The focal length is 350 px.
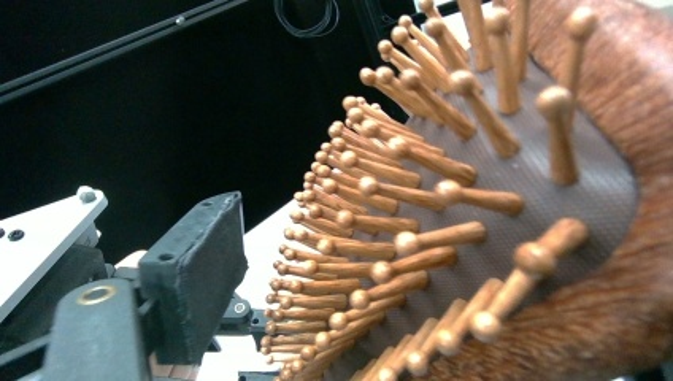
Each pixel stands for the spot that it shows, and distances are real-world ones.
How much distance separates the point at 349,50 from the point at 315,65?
0.584ft

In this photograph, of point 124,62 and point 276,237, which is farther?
point 124,62

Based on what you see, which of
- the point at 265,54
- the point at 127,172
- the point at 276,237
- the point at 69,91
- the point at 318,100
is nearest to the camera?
the point at 276,237

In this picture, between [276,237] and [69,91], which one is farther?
[69,91]

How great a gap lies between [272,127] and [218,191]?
0.326 metres

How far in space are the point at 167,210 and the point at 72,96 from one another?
17.38 inches

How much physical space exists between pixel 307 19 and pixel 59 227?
144.1 centimetres

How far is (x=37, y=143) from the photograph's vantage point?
38.56 inches

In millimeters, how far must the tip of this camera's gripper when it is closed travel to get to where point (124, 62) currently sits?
1200

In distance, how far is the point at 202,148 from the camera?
1.233 metres

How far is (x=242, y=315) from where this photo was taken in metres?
0.183

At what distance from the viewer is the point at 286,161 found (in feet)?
4.711

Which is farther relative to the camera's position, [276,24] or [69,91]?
[276,24]

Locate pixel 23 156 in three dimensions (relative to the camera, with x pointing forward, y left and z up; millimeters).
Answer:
(972, 887, 99)

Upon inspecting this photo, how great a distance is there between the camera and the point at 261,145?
53.51 inches

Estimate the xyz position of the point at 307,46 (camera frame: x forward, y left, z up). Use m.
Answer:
(1.401, 0.113, 0.589)

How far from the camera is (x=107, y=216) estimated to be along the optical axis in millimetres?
1116

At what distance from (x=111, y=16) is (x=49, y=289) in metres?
1.173

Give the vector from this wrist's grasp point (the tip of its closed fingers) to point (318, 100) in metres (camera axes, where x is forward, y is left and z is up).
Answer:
(1.358, 0.080, 0.394)

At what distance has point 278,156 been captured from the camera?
1.410 m

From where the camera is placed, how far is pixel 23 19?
0.916m

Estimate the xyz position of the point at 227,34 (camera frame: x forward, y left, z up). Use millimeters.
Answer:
(1208, 378, 554)

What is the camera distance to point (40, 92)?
95.2 cm

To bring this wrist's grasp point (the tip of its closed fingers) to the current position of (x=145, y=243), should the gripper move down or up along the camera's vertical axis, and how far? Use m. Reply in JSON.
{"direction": "down", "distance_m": 0.174}

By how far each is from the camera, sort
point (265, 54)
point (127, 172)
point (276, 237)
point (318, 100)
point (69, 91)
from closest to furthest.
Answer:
point (276, 237) < point (69, 91) < point (127, 172) < point (265, 54) < point (318, 100)

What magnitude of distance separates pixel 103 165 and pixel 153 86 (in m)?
0.295
